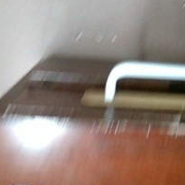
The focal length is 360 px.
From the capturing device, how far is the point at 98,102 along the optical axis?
1.027 ft

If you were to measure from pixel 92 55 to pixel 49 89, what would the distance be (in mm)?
140

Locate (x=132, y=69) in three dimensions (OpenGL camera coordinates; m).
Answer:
(0.035, 0.020, -0.314)

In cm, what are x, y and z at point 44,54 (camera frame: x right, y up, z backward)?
(-6.0, 4.9, -47.6)

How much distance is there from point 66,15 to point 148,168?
24.9 centimetres

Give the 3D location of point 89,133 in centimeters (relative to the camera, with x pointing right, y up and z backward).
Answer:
(-0.2, -3.0, -27.7)

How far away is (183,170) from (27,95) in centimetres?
14.6

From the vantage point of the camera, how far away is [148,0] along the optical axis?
17.68 inches

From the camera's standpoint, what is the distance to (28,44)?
0.474 metres

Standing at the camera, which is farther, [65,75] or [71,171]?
[65,75]

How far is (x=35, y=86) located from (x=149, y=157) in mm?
132

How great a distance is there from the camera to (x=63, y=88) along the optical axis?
35.1 centimetres

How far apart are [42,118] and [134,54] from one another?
0.221 meters

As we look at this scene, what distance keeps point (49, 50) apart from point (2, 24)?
0.064 metres

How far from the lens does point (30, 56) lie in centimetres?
47.8

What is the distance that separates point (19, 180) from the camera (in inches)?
11.50

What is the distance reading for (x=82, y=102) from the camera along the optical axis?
1.023ft

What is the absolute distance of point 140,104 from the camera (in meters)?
0.306

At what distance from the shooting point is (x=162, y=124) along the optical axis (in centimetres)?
27.4
